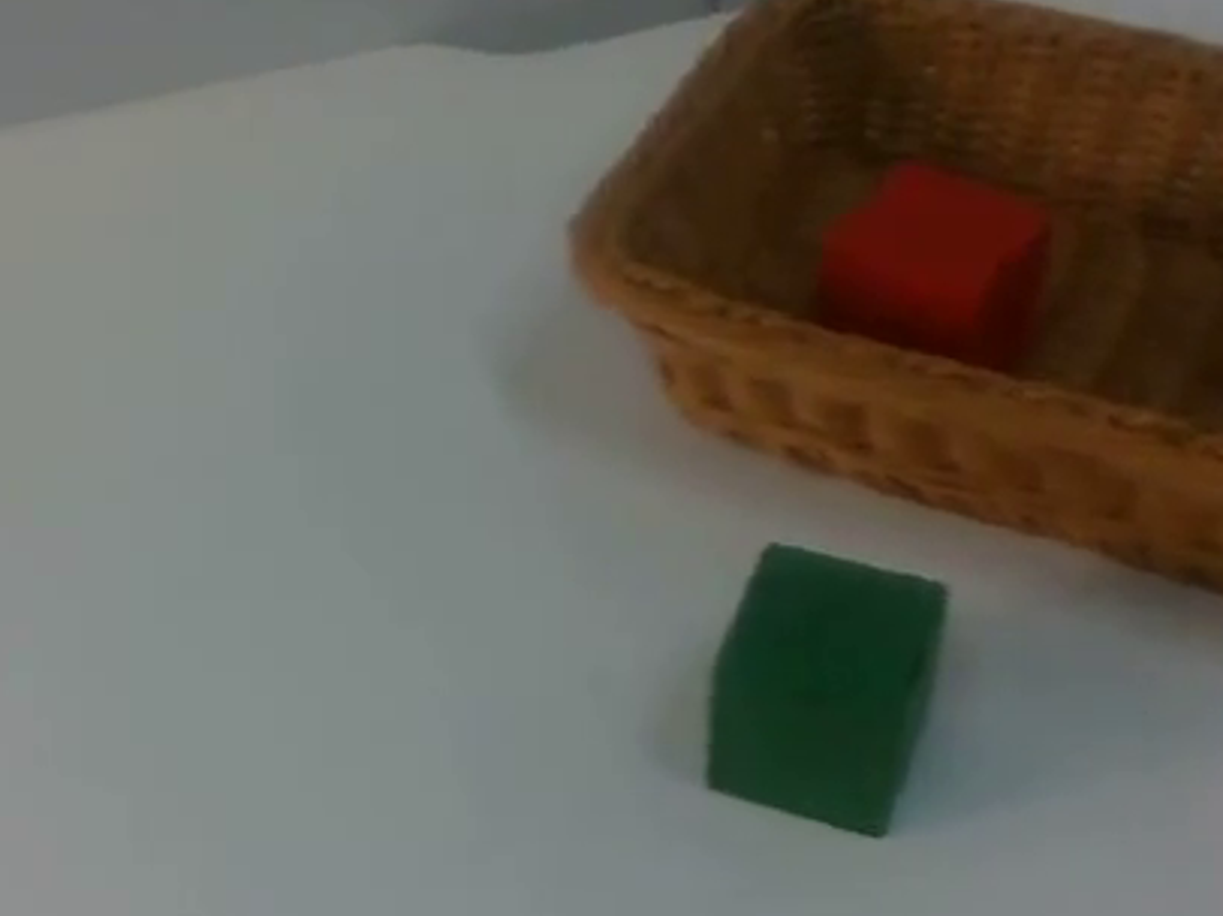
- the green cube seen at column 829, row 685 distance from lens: 0.452 meters
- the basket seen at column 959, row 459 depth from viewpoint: 0.525 meters
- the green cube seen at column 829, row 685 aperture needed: 0.051 meters
